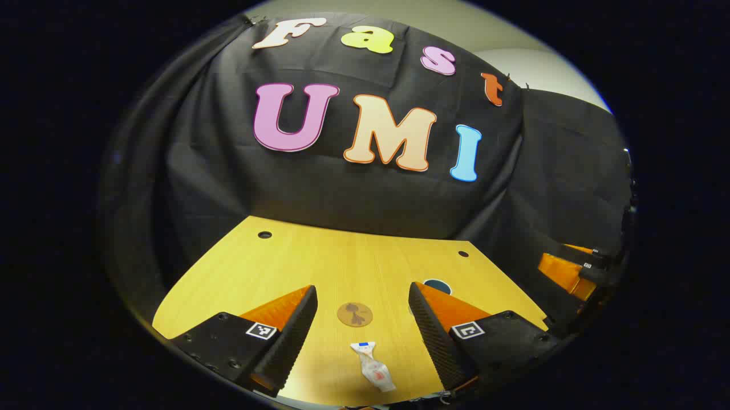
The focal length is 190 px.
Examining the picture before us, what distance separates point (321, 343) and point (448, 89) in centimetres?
104.0

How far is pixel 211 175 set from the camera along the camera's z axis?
0.539 m

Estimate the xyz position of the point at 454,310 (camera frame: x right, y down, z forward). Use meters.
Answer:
(0.057, 0.073, 0.089)

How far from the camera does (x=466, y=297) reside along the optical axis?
0.434 meters

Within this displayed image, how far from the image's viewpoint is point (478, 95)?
569 millimetres

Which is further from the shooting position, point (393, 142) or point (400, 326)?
point (393, 142)

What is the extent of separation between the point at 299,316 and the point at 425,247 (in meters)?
0.724

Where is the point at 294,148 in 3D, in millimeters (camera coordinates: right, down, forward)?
(-257, -254, 600)

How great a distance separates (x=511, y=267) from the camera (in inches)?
25.20

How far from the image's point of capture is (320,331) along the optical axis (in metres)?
0.284

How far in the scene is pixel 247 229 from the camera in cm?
57.9

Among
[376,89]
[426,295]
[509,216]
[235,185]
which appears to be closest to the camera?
[426,295]

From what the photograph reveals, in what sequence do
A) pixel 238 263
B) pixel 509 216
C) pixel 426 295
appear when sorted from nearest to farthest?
1. pixel 426 295
2. pixel 238 263
3. pixel 509 216

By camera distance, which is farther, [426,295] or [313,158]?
[313,158]

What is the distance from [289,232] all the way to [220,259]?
11.82 inches

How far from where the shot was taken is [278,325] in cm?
7.3

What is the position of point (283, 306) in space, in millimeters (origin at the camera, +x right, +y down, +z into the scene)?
(-54, 73, 95)

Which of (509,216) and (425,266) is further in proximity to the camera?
(509,216)

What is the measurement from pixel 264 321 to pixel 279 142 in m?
0.672

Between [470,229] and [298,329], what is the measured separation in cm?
96.0

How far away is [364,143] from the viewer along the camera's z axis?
24.73 inches

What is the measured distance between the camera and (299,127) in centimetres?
57.1

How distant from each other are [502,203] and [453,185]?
0.360m
